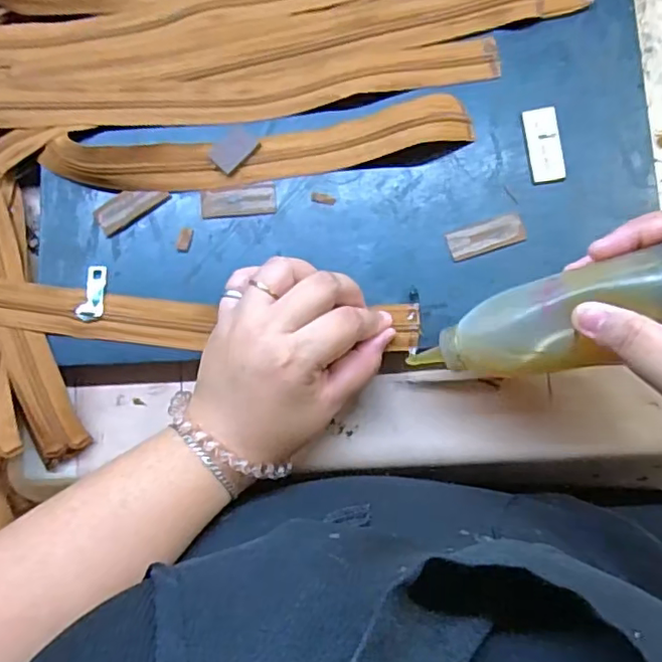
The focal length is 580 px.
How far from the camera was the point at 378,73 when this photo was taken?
1.263 ft

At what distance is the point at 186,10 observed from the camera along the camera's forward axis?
1.286ft

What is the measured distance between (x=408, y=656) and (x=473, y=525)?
14.8 centimetres

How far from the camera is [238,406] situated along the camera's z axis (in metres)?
0.320

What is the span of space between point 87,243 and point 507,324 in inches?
10.65

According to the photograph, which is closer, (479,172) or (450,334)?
(450,334)

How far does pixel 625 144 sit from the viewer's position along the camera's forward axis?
14.81 inches

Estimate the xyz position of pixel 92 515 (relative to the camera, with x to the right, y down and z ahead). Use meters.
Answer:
(-0.122, 0.094, 0.297)

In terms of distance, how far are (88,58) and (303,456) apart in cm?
30.2

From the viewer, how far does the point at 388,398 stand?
0.386 m

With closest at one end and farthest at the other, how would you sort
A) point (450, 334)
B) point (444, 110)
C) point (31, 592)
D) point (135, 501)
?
point (31, 592)
point (135, 501)
point (450, 334)
point (444, 110)

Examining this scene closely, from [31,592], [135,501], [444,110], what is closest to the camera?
[31,592]

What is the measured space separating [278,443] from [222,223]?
0.492 ft

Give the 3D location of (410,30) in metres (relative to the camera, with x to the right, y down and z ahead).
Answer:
(0.053, -0.198, 0.383)

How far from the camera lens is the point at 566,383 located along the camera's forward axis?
383 millimetres

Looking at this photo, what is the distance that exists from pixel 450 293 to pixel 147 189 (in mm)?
210

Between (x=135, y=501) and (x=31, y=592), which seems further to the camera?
(x=135, y=501)

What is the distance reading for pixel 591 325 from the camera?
279 millimetres

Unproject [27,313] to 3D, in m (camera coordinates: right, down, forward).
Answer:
(-0.196, -0.011, 0.376)

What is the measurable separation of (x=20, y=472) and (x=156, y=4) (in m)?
0.327

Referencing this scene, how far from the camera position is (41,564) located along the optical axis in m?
0.281

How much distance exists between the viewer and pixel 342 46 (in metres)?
0.385
